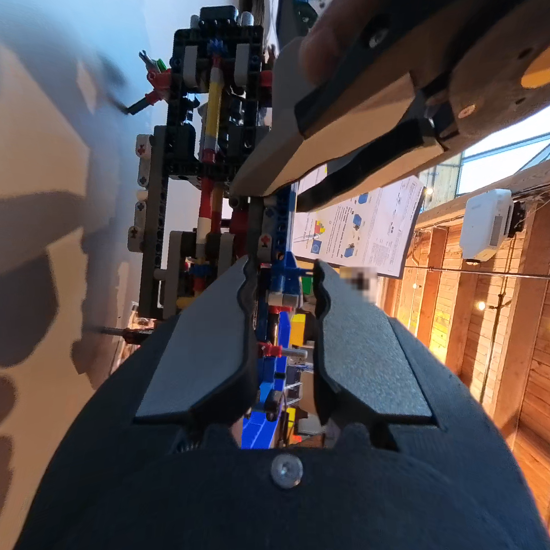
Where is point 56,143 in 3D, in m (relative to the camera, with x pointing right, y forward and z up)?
(-0.108, 0.141, 0.064)

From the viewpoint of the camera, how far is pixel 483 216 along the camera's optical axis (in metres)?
2.820

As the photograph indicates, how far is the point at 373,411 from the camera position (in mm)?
61

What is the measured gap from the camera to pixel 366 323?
0.089 m

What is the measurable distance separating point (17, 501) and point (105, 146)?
0.195 meters

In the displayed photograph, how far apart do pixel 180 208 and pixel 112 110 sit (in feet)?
0.328

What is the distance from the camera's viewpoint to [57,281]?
0.146m

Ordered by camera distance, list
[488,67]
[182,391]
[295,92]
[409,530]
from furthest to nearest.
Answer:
[295,92], [488,67], [182,391], [409,530]

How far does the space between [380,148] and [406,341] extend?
0.361 feet

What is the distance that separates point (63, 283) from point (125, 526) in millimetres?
144

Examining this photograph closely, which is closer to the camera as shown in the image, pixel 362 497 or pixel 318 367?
pixel 362 497

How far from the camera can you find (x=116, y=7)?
17.1cm

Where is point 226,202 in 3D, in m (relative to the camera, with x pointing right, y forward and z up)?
(-0.068, 0.394, 0.103)

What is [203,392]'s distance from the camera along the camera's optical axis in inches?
2.63

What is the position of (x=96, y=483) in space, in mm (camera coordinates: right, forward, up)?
(-34, 51, -40)

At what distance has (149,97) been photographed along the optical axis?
0.595 ft

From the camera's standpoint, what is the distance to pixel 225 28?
0.531 ft

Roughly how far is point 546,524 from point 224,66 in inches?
176.10

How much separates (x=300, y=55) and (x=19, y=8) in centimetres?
11.9

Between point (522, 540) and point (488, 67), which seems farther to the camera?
point (488, 67)

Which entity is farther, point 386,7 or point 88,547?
point 386,7

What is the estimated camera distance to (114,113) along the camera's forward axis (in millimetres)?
176

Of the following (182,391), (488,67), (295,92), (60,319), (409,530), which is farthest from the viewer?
(60,319)
